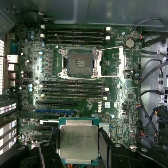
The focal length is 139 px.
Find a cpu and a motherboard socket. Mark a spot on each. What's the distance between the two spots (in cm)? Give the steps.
Cpu: pixel (79, 141), depth: about 15.2 cm
Motherboard socket: pixel (79, 62), depth: about 32.4 cm
Gap in the image plane: about 11.6 cm
Depth gap = 32.4 - 15.2 = 17.2 cm
Distance = sqrt(gap in the image plane^2 + depth gap^2) = sqrt(11.6^2 + 17.2^2) = 20.7 cm
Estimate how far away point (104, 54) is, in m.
0.326
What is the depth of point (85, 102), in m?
0.328
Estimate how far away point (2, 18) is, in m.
0.239
